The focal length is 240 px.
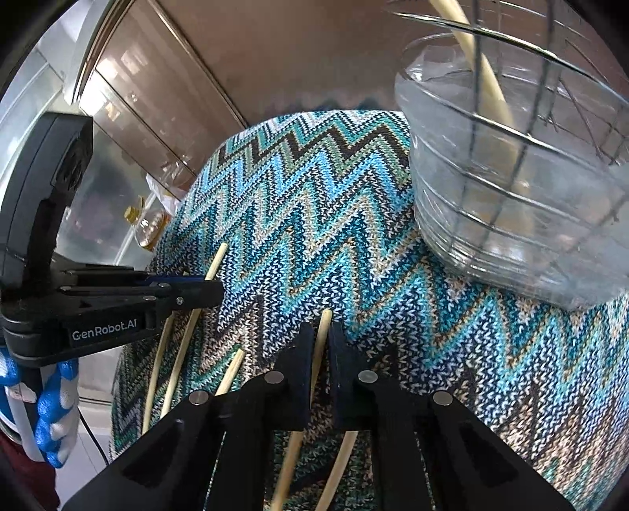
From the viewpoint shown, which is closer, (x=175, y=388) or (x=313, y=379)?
(x=313, y=379)

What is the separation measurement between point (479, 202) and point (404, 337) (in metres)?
0.073

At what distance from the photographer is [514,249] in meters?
0.068

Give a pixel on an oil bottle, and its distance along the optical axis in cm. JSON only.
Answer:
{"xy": [148, 232], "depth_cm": 65.9}

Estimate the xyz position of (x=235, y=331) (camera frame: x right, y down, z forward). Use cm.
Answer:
(-5.3, 4.1, 14.3)

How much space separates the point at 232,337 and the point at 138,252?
35.86 inches

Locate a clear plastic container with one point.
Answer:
[491, 220]

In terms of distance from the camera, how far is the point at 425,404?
66 mm

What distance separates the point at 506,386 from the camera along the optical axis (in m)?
0.081

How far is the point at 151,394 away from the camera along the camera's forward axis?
0.476ft

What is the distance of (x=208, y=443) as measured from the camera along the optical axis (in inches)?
2.06

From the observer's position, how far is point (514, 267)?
7.8cm

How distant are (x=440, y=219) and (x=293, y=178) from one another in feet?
0.409

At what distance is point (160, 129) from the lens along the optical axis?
0.334 m

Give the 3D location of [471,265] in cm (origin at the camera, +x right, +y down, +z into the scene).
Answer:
(7.0, -0.1, 9.7)

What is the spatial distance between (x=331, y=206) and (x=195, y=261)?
0.380ft

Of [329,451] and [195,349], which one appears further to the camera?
[195,349]

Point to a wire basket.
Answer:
[550,149]

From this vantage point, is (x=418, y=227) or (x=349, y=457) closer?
(x=349, y=457)

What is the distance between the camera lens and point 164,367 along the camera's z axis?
153mm
